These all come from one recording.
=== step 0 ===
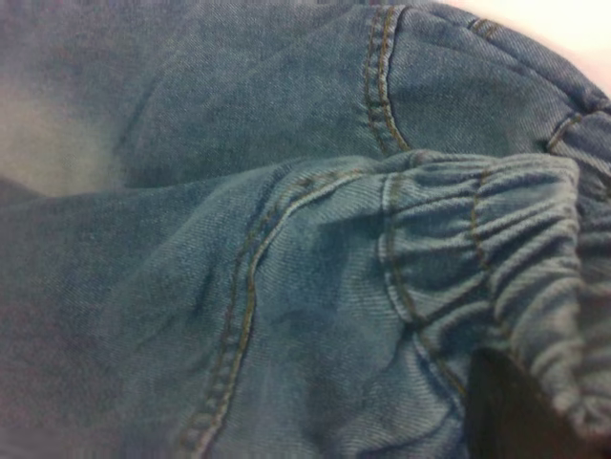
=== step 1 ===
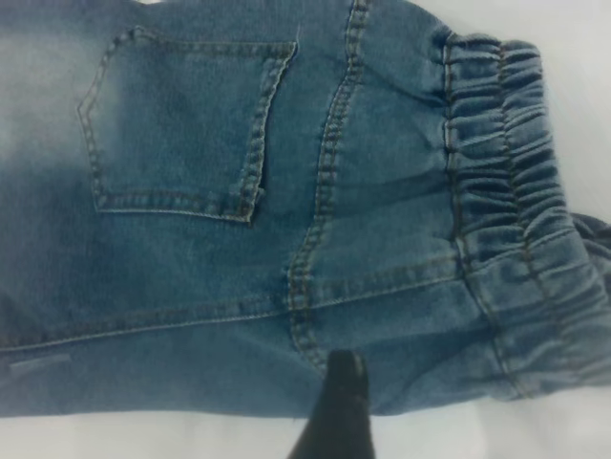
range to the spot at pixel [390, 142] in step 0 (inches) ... 10.1
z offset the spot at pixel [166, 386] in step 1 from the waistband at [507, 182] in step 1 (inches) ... 2.1
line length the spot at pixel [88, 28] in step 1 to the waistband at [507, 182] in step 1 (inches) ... 10.8
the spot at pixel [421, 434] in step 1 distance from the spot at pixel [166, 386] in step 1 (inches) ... 4.9
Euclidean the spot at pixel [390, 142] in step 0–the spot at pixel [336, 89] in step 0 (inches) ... 1.4
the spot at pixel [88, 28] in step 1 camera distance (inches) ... 14.4
